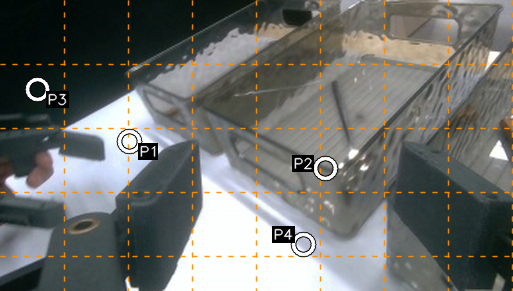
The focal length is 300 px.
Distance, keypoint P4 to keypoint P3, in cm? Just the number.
57.8
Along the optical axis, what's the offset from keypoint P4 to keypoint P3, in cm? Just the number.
33.5
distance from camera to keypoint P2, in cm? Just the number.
18.0
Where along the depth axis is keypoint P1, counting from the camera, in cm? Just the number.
40.8
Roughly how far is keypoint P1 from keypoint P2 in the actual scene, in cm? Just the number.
31.0
